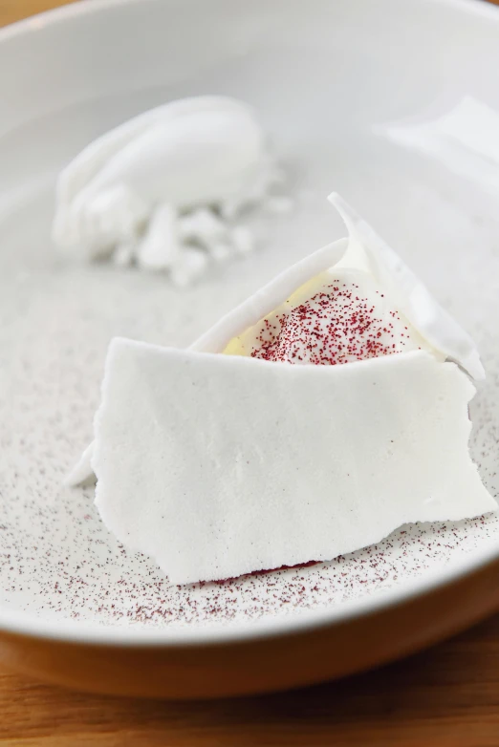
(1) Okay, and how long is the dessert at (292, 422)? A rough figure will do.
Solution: 4 inches
